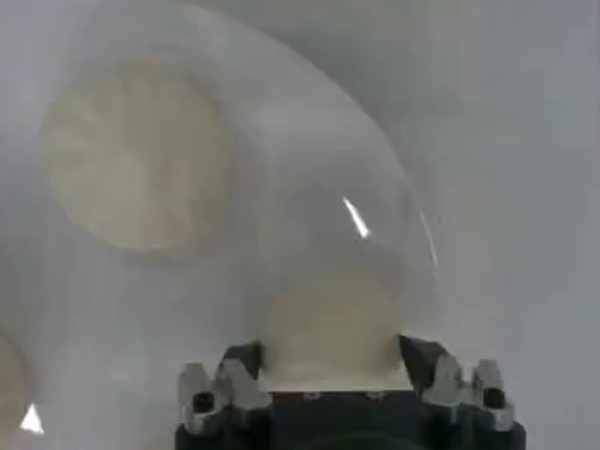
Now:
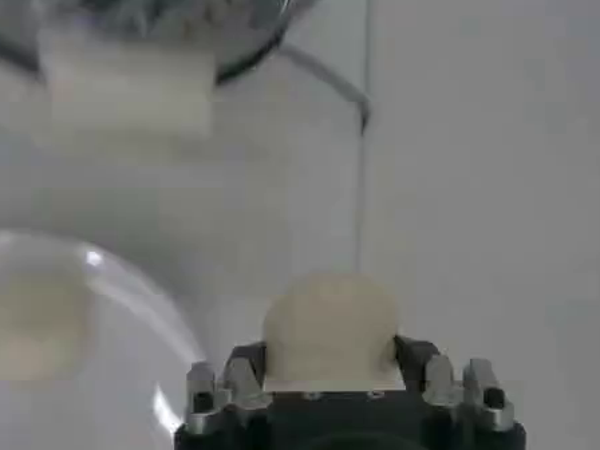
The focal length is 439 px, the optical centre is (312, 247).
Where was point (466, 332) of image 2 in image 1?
out of view
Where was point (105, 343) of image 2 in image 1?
[267, 175]
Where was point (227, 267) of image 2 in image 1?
[427, 44]
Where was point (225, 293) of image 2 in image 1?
[431, 89]
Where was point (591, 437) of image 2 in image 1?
out of view
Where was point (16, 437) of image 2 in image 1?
[166, 330]
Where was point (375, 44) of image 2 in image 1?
out of view
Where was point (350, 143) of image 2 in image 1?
out of view
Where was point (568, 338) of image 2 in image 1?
out of view
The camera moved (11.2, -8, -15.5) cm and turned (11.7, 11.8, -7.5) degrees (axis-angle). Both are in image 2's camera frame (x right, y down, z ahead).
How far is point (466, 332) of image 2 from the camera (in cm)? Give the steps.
Same point in image 1: out of view, so can't triangulate
Depth ~ 61.7 cm
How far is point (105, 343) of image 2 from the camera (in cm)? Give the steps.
Same point in image 1: (267, 175)
Lens distortion: small
Corrected for the turn = (267, 175) rotated by (-11.7, -11.8, 7.5) degrees = (178, 253)
Shift in y = 253 - 343 = -90 px
Pixels from centre = 253 - 247 = 6 px
Depth = (focal length * move down - pixels from centre * move ahead) / shift = (439 * (-8) - 6 * (-15.5)) / (-90) = (-3512 - (-93)) / (-90) = -3419 / (-90) = 38.0 cm
